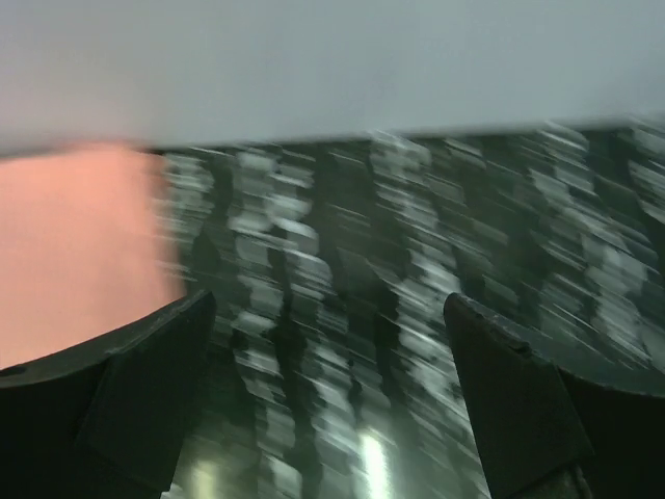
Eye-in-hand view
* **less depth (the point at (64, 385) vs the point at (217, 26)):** The point at (64, 385)
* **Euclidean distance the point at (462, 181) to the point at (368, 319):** 19.6 centimetres
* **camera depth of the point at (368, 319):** 40.1 centimetres
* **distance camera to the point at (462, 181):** 46.3 centimetres
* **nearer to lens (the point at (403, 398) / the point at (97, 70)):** The point at (97, 70)
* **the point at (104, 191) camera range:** 41.2 centimetres
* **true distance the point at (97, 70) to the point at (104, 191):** 13.0 centimetres
